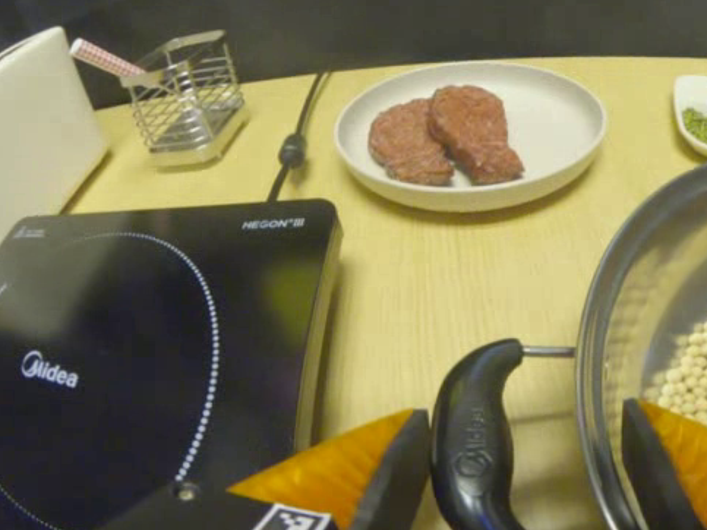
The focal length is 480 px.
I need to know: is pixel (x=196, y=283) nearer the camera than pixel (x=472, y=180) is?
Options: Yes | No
Yes
